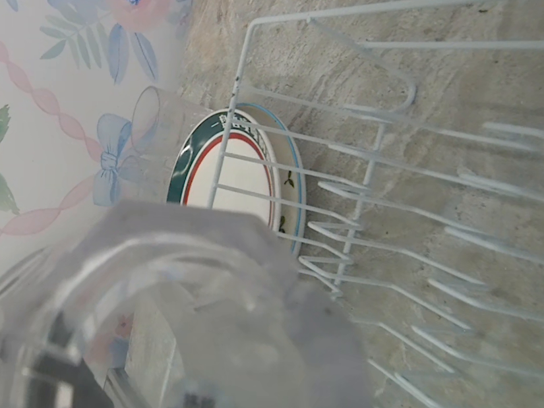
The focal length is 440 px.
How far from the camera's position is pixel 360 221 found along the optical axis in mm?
416

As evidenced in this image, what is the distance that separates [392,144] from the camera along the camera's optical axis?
40.3 centimetres

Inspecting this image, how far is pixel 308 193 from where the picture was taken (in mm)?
461

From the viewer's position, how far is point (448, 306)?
361 mm

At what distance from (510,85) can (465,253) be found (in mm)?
102

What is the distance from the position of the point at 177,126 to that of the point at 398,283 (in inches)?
15.37

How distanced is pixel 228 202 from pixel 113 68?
1.045ft

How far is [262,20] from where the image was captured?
39.8 centimetres

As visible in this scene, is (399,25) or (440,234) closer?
(440,234)

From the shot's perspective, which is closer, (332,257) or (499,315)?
(499,315)

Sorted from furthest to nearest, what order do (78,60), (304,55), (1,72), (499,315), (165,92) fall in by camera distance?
(165,92) > (78,60) > (1,72) > (304,55) > (499,315)

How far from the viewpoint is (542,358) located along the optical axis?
0.322 metres

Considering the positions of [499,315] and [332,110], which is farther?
[332,110]

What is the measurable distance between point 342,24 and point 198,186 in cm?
22.1

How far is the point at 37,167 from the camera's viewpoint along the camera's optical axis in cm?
60.3

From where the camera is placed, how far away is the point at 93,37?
62.8 cm

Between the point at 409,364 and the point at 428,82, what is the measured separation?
0.188m

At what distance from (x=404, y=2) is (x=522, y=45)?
0.070 metres

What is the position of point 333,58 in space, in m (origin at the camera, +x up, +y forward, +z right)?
(0.127, 0.455, 0.052)

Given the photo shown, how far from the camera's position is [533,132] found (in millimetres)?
329

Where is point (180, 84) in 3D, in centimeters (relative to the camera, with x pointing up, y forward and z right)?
(17.3, 68.0, -13.7)

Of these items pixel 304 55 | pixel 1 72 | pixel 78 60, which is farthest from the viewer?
pixel 78 60

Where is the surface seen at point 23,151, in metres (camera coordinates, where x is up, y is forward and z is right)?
(0.069, 0.584, -0.357)
